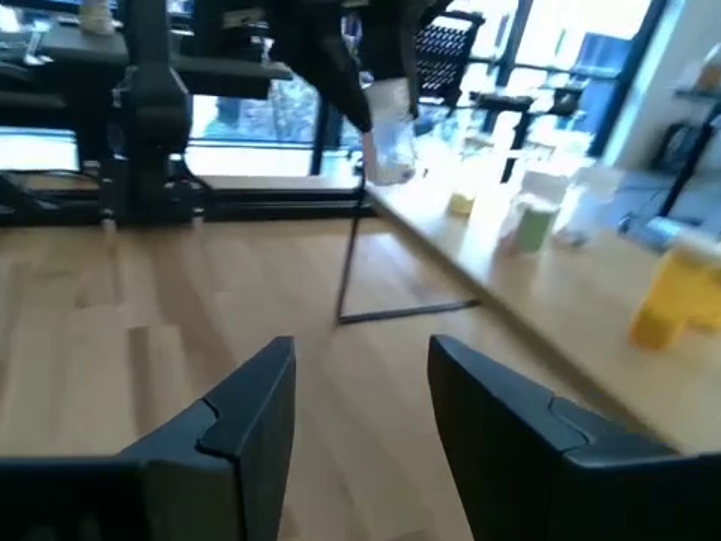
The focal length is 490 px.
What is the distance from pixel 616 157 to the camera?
4804 mm

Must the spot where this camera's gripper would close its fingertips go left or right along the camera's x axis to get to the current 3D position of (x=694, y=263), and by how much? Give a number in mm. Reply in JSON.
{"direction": "right", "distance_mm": 163}

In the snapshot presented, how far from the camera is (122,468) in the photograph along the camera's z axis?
34mm

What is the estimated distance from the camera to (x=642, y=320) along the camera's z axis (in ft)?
0.921

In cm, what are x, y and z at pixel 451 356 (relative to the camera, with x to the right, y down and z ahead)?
(1.7, 1.6, 9.3)

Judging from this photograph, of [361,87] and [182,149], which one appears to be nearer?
[361,87]

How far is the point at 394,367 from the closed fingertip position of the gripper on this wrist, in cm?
35.2

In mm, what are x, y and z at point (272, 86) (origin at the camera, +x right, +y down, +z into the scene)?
(-181, -378, 987)

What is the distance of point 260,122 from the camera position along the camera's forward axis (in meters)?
3.403

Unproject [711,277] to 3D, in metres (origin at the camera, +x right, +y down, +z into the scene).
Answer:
(0.175, 0.003, 0.255)

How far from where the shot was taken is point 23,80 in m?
0.799

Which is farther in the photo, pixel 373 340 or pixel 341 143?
pixel 341 143

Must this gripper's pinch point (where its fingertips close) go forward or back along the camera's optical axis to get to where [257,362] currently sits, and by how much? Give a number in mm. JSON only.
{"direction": "back", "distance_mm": 21}

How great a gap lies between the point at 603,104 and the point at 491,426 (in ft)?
17.489

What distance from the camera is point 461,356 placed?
93 mm

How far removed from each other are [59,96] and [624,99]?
503.9 cm

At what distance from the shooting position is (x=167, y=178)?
2.001 ft

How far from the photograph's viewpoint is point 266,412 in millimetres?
71

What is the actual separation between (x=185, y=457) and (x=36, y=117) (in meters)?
0.975

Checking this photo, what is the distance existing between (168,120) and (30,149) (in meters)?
0.364

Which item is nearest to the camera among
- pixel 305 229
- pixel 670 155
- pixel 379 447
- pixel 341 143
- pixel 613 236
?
pixel 379 447

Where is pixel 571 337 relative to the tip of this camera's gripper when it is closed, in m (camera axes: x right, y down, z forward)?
(0.111, 0.018, 0.162)

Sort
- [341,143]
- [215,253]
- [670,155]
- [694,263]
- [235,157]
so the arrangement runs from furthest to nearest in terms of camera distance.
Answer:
[670,155] > [341,143] > [235,157] > [215,253] > [694,263]

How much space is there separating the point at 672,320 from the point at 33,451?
1.281ft

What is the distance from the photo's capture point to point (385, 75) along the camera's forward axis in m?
0.332

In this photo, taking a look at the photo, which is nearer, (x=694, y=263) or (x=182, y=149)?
(x=694, y=263)

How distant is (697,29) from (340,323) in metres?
5.109
